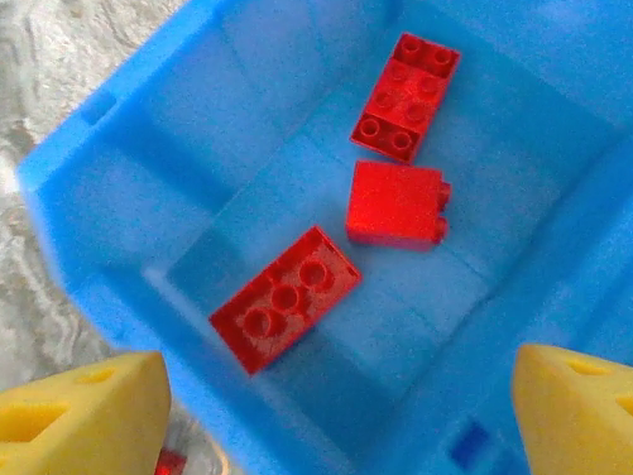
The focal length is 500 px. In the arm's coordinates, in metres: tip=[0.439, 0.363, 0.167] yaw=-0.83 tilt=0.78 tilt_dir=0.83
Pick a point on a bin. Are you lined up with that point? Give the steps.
Bin: at (247, 60)
Where the gripper would land, going straight down: (368, 364)
Error right in the picture ≈ -0.040 m
Error up in the picture ≈ 0.111 m
Picture right, in the arm's axes = (cos(yaw), sin(yaw)) = (cos(-0.83), sin(-0.83)) = (0.675, -0.738)
Picture up, in the arm's axes = (-sin(yaw), cos(yaw)) = (0.738, 0.675)
Move = error right × picture right + error up × picture up = -0.040 × (0.675, -0.738) + 0.111 × (0.738, 0.675) = (0.055, 0.104) m
Target = tip + move = (0.439, 0.363) + (0.055, 0.104) = (0.494, 0.467) m
Distance to move = √(0.055² + 0.104²) = 0.118 m
Lined up (within 0.02 m)? 0.118 ≥ 0.02, so no
